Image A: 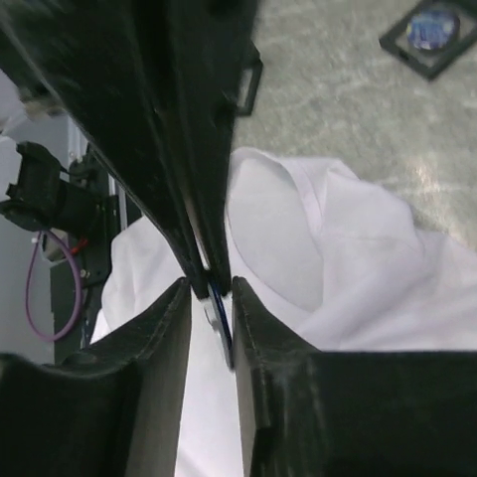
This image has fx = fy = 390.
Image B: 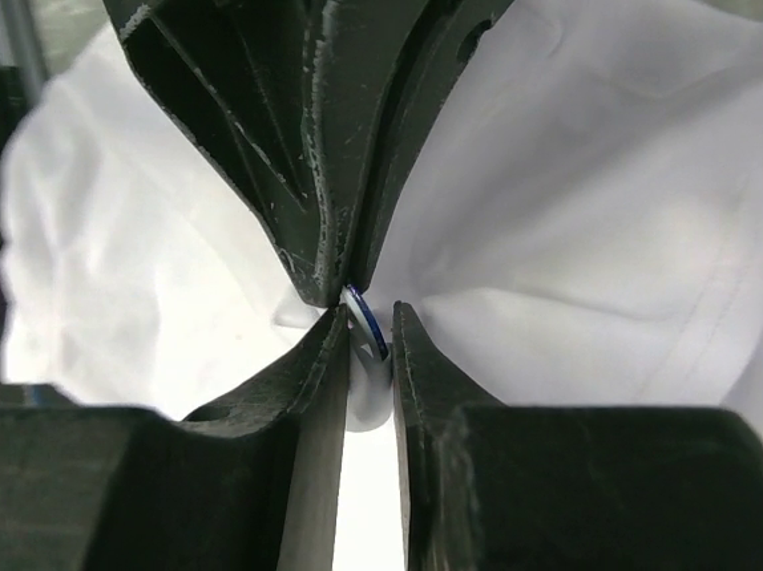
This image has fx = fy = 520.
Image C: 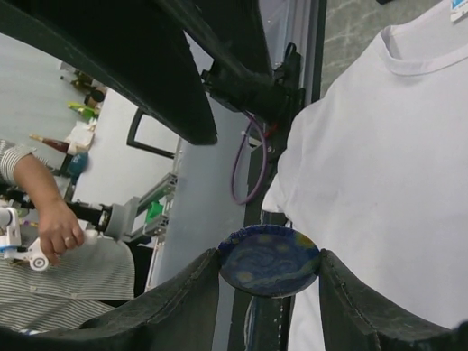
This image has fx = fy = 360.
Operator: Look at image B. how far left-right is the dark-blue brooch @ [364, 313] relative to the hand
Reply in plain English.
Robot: Best guess: 0.1 centimeters to the left.
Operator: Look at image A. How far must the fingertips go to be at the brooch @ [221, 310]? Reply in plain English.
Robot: The fingertips are 1.0 centimeters from the brooch @ [221, 310].
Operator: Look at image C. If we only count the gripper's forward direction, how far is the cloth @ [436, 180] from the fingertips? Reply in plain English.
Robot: The cloth @ [436, 180] is 15.0 centimeters ahead.
